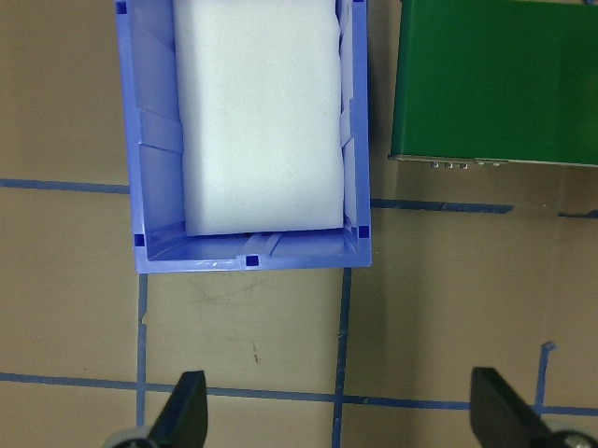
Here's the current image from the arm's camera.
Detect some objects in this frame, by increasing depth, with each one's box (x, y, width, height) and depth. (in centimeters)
- blue plastic bin: [115, 0, 256, 273], 39.3 cm
- green box: [391, 0, 207, 165], 41.6 cm
- white foam block: [174, 0, 170, 235], 45.8 cm

